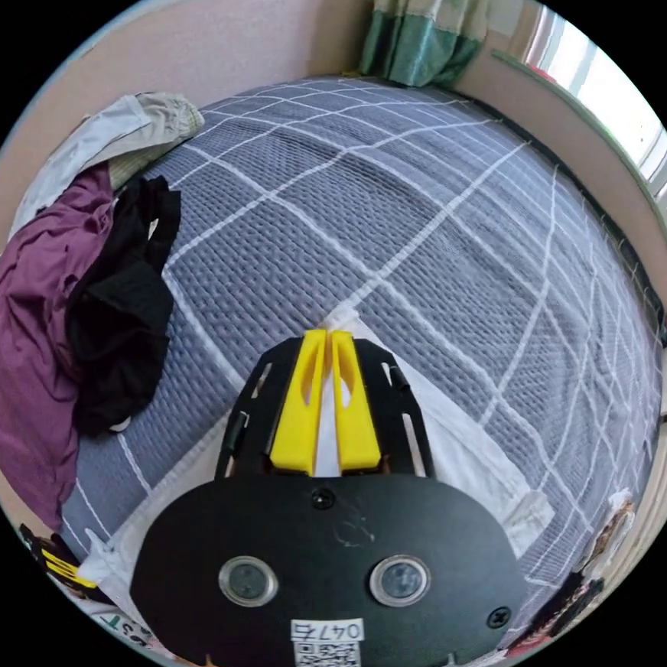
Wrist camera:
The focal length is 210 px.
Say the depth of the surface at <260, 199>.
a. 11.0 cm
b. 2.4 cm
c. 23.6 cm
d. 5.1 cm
c

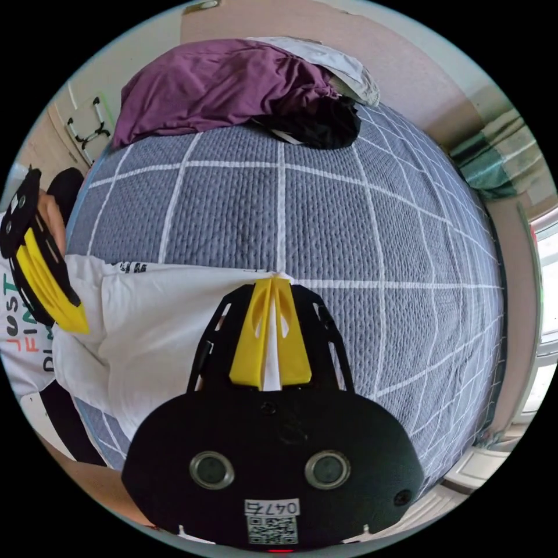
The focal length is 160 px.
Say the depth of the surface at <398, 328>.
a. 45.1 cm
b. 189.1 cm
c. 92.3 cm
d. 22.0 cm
d

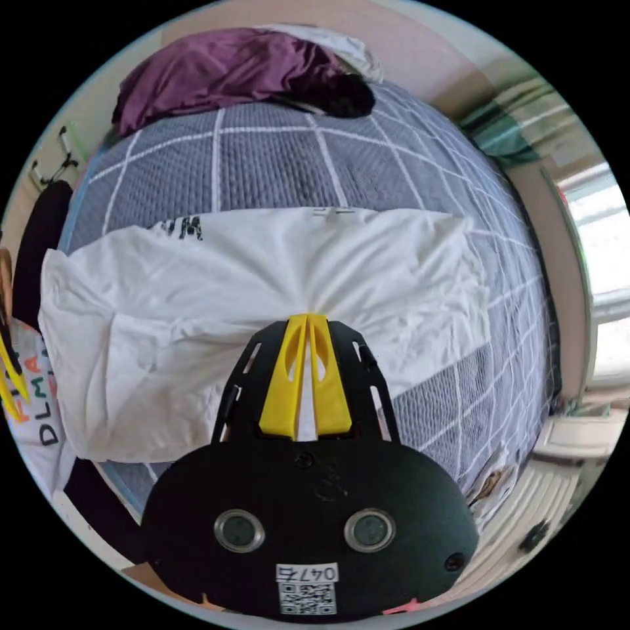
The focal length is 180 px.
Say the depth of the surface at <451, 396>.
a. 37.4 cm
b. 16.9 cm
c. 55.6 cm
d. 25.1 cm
d

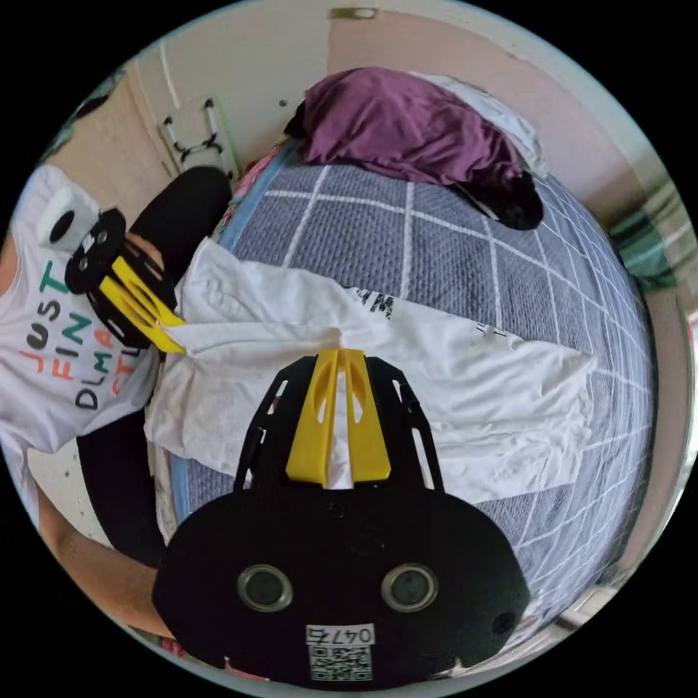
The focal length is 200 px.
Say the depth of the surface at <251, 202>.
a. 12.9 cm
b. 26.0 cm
b

